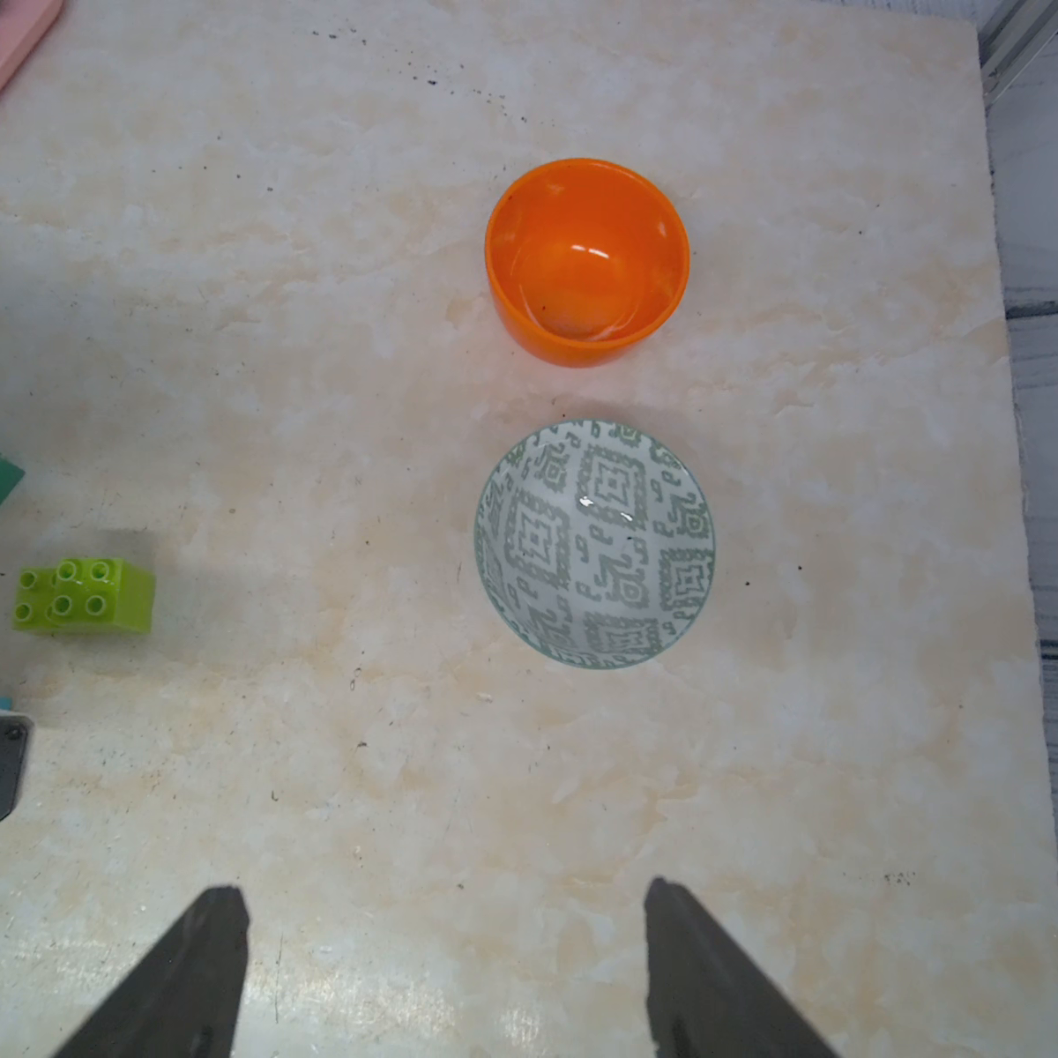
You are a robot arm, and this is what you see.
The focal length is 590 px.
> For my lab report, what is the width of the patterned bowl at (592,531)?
11.7 centimeters.
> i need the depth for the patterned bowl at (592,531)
32.5 centimeters.
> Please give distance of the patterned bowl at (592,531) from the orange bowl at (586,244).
16.0 centimeters.
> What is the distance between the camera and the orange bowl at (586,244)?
34.9 centimeters.
